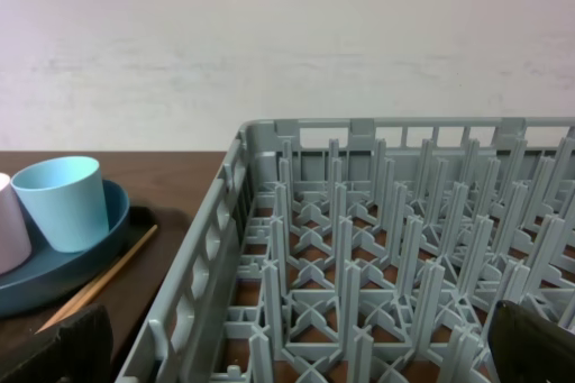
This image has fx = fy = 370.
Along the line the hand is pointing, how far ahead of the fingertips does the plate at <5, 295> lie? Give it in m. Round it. 0.15 meters.
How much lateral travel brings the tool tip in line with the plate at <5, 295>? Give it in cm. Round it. Left by 24 centimeters.
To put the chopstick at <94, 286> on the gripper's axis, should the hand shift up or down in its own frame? Down.
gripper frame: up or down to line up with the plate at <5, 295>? Down.
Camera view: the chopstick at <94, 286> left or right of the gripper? Left.
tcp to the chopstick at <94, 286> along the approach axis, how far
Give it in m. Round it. 0.20 meters.
